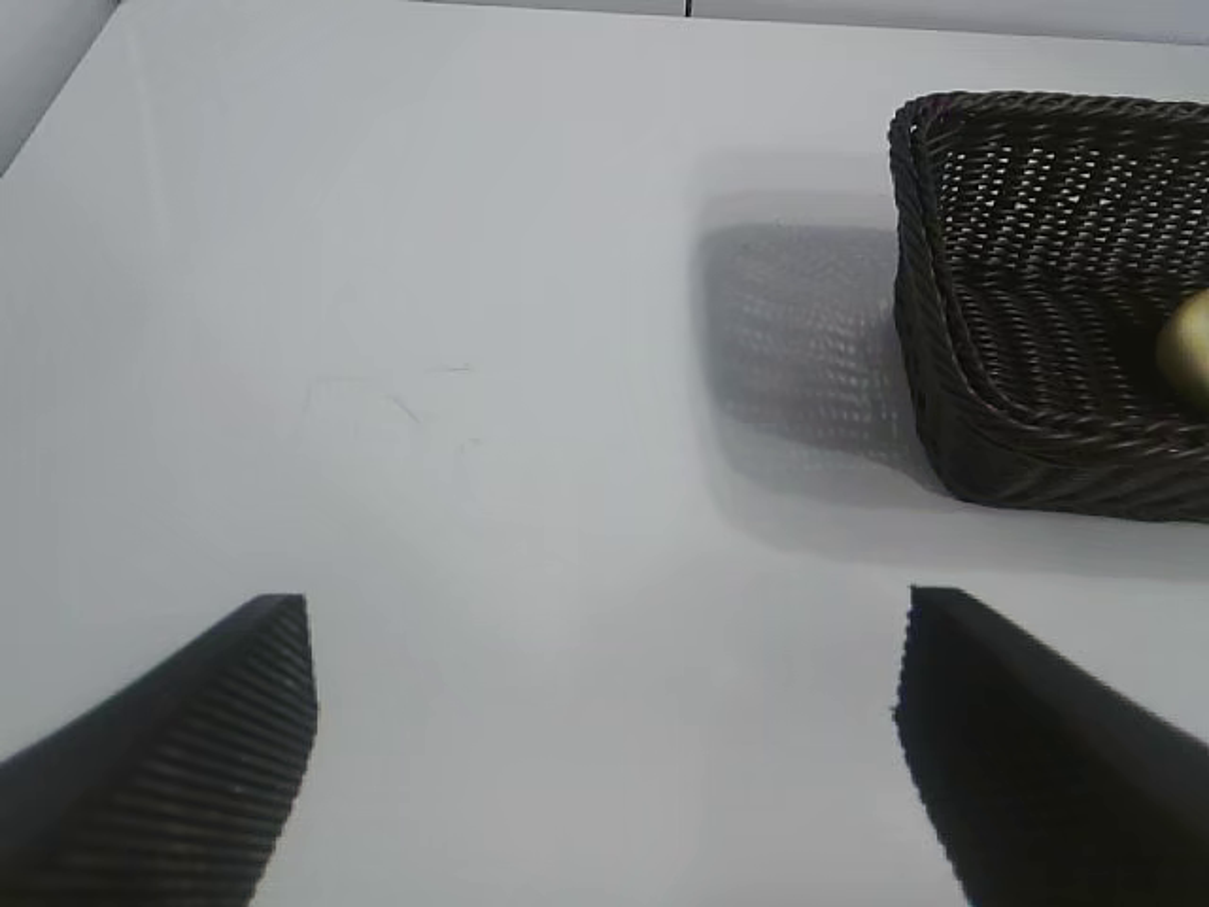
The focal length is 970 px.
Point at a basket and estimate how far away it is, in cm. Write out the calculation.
Position in the image: (1055, 208)
Edges: (1049, 95), (1049, 509)
Size in the image = 509 - 95 = 414 px
True size ~ 19.1 cm
Distance from the camera = focal length * true size / size in the image = 970 * 19.1 / 414 = 44.8 cm
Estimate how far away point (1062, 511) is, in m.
0.425
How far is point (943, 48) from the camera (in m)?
0.667
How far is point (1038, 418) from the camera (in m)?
0.353
